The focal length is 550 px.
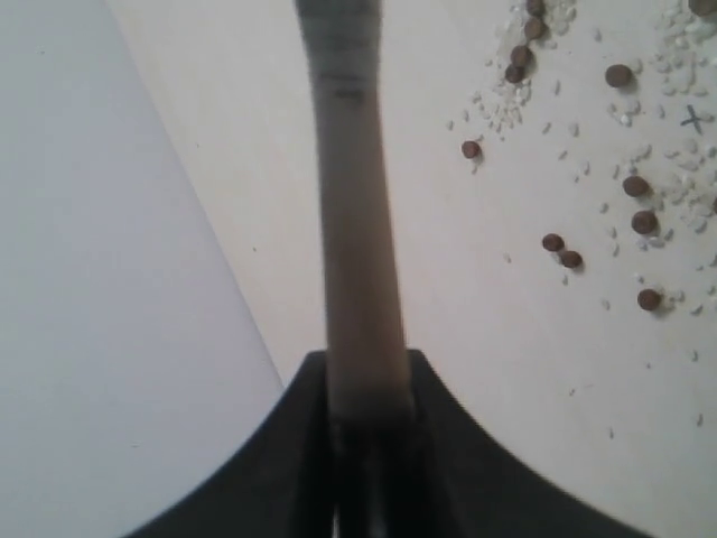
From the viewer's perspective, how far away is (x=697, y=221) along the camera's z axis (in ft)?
0.598

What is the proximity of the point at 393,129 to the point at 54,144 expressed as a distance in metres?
0.321

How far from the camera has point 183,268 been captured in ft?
1.515

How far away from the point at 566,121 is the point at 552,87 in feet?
0.045

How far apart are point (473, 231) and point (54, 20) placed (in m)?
0.457

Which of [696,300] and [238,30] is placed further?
[238,30]

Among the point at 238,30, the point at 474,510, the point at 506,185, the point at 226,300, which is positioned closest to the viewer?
the point at 474,510

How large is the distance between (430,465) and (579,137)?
167 mm

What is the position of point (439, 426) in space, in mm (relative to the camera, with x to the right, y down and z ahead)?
(13, 28, 84)

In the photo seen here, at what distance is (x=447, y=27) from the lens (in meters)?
0.242

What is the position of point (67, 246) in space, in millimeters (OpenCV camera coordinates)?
(-221, 2, 425)

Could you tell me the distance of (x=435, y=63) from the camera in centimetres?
25.2

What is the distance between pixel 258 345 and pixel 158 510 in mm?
143

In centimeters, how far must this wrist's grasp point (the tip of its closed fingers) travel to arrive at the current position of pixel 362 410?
3.6

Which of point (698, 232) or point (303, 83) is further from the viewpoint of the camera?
point (303, 83)

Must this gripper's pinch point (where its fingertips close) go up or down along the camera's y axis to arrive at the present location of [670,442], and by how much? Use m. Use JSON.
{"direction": "down", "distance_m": 0.042}

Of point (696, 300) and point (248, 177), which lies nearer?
point (696, 300)

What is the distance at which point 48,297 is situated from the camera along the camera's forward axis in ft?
1.304

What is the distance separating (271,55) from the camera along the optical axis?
356mm

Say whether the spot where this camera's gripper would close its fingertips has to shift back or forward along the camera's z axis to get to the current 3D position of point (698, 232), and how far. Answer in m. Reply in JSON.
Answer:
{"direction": "forward", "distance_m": 0.064}

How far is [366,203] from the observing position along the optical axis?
8.9 centimetres

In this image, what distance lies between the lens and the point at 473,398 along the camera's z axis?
0.943 feet

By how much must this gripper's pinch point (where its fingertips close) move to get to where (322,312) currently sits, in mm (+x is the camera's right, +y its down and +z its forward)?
(-26, 16, 270)

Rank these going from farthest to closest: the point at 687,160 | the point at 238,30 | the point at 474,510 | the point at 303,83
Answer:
the point at 238,30 > the point at 303,83 > the point at 687,160 > the point at 474,510

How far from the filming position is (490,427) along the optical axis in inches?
11.14

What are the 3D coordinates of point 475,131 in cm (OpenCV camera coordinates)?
(5.2, -4.9, 24.4)

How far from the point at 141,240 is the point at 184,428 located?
15.7 centimetres
